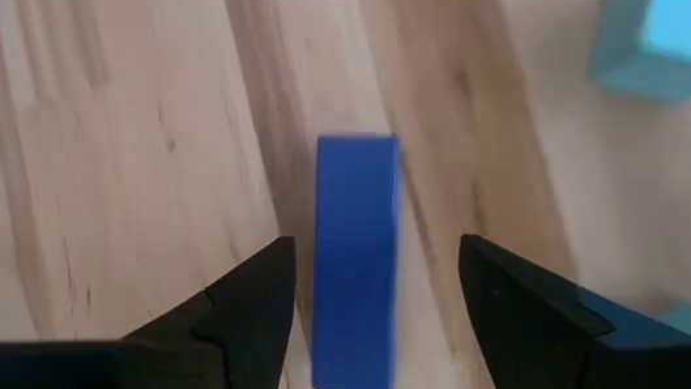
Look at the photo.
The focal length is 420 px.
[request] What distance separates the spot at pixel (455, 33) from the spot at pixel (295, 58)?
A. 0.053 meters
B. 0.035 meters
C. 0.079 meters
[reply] A
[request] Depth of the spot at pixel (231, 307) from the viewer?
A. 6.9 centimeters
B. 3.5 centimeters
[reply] A
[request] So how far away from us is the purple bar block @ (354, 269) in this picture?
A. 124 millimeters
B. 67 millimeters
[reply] A
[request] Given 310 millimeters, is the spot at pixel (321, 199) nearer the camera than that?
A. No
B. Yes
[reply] B
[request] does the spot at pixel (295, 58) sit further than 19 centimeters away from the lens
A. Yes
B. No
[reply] B
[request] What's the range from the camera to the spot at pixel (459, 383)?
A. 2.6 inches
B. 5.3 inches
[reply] B
